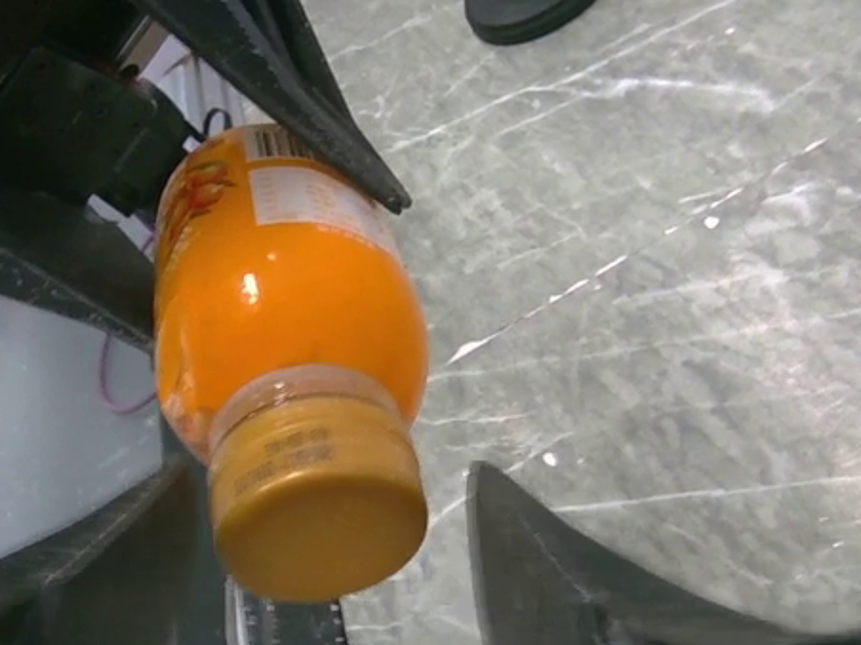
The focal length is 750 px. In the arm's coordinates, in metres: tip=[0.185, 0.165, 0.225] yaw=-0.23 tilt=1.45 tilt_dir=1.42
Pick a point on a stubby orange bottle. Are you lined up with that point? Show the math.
Stubby orange bottle: at (290, 316)
Going straight down, the gripper lands at: (330, 480)
Offset right in the image ≈ 0.006 m (measured parallel to the ground, though from here the point appears left of the landing spot)
Offset up in the image ≈ 0.024 m
Image right, in the arm's axes = (cos(yaw), sin(yaw)) = (cos(-0.23), sin(-0.23)) = (0.974, -0.228)
Image up, in the arm's axes = (-sin(yaw), cos(yaw)) = (0.228, 0.974)
Move = offset right × image right + offset up × image up = 0.006 × (0.974, -0.228) + 0.024 × (0.228, 0.974) = (0.011, 0.022) m
Target = tip + move = (0.185, 0.165) + (0.011, 0.022) = (0.196, 0.187) m
Length of the move = √(0.011² + 0.022²) = 0.025 m
Lined up (within 0.02 m)? 0.025 ≥ 0.02, so no
